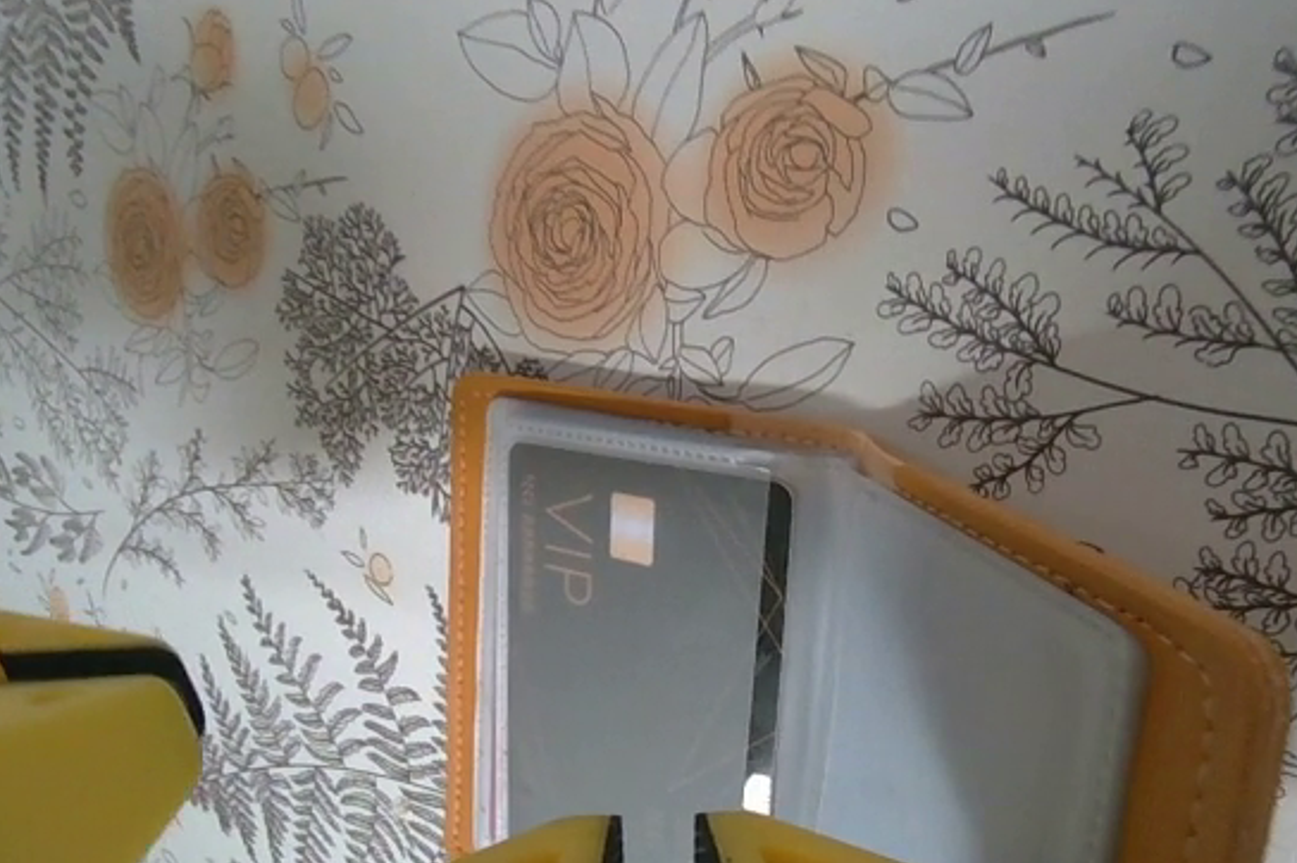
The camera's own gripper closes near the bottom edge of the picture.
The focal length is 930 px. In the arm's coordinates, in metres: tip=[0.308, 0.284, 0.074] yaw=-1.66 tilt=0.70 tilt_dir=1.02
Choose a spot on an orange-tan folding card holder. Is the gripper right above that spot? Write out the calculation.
Orange-tan folding card holder: at (718, 609)
Where the gripper would land: (856, 711)
Offset right in the picture ~ -0.027 m
Offset up in the picture ~ 0.009 m
Picture right, in the arm's axes = (cos(yaw), sin(yaw)) = (cos(-1.66), sin(-1.66)) = (-0.089, -0.996)
Picture up, in the arm's axes = (-sin(yaw), cos(yaw)) = (0.996, -0.089)
Move = offset right * picture right + offset up * picture up = -0.027 * (-0.089, -0.996) + 0.009 * (0.996, -0.089) = (0.011, 0.026) m
Goal = tip + move = (0.308, 0.284) + (0.011, 0.026) = (0.319, 0.310) m
Length of the move = sqrt(0.011**2 + 0.026**2) = 0.028 m
Lined up (within 0.02 m)? 0.028 >= 0.02, so no
